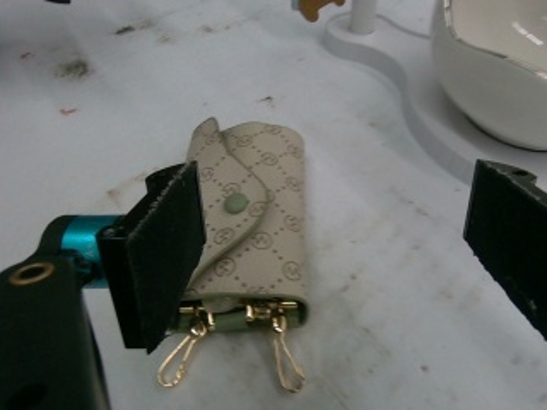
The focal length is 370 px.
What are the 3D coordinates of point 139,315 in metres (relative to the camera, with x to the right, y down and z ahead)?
(-0.027, 0.022, 0.077)

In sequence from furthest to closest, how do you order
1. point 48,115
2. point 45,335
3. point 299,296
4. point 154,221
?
point 48,115 > point 299,296 > point 154,221 > point 45,335

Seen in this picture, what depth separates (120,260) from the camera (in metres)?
0.074

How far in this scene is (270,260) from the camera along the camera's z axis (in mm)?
151

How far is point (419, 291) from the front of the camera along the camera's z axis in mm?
163

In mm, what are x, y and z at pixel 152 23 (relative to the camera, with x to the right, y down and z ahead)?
(-108, -165, 345)

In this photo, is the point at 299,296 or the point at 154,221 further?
the point at 299,296

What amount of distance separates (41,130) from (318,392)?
234 mm

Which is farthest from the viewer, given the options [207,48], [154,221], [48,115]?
[207,48]

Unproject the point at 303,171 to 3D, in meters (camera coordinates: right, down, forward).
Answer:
(0.016, -0.018, 0.196)

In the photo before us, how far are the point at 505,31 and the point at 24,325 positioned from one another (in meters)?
0.270

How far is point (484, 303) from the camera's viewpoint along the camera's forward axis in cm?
15.7

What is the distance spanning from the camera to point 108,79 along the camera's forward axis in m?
0.288

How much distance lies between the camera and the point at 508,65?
15.3 cm

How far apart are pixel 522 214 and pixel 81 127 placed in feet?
0.838

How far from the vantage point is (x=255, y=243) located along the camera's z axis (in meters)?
0.155

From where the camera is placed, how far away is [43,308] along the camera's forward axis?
0.205 feet

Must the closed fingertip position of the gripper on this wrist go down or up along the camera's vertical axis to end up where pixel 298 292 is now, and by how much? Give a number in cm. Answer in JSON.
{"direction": "down", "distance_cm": 2.8}

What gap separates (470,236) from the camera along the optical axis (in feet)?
0.339

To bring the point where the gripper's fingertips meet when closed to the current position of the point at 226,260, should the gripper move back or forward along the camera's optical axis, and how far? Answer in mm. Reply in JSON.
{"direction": "forward", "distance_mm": 40}

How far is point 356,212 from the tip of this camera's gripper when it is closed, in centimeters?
8.5

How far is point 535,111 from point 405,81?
0.101 meters

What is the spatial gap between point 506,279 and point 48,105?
0.295 meters

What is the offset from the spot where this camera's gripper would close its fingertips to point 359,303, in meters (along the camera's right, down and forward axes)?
(0.020, 0.037, 0.050)

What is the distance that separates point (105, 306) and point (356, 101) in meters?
0.194

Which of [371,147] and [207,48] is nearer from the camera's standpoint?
[371,147]
